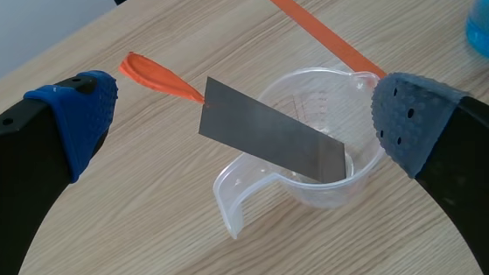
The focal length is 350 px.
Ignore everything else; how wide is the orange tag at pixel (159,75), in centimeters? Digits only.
1.6
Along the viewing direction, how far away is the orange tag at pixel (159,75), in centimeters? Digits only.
22.2
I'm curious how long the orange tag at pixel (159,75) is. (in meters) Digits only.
0.057
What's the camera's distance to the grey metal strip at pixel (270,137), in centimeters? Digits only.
25.2
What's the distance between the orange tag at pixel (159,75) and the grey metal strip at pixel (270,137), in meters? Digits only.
0.093
